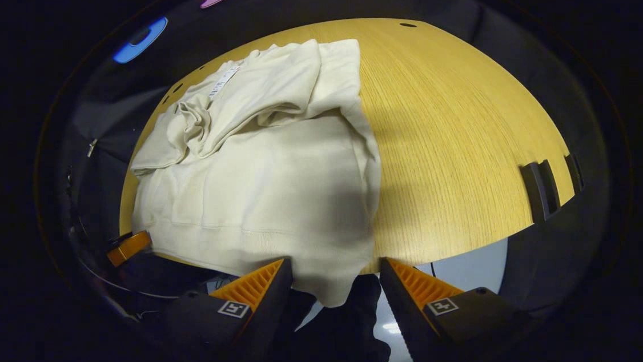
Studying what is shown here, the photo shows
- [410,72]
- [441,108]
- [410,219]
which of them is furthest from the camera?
[410,72]

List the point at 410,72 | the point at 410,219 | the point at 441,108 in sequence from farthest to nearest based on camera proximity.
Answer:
the point at 410,72 → the point at 441,108 → the point at 410,219

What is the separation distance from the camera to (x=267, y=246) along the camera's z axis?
143mm

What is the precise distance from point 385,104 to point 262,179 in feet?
0.54

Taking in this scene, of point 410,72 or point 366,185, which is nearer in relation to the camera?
point 366,185

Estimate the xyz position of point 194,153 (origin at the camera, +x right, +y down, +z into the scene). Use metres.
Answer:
(-0.180, -0.046, 0.210)

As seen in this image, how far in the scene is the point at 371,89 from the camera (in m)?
0.20

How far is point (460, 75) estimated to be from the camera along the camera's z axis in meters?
0.18

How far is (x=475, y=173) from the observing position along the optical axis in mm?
136

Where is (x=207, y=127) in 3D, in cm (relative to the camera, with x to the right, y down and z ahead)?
(-17.4, -9.4, 22.9)

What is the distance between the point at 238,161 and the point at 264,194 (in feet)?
0.18

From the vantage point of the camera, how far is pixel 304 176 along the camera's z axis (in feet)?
0.52

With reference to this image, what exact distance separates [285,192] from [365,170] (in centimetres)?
7.3

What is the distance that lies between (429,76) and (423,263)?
0.913 ft

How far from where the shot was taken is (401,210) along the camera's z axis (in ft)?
0.47

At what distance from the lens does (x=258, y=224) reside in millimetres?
151

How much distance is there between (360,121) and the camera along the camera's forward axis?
0.518 ft

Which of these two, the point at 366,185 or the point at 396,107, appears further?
the point at 396,107

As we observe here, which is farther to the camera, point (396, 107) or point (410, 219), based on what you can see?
point (396, 107)

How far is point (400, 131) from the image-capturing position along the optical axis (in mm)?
172

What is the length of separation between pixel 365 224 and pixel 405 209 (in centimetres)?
4.0

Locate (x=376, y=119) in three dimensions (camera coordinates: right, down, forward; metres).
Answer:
(0.060, -0.078, 0.184)

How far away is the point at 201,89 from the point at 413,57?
0.48 meters
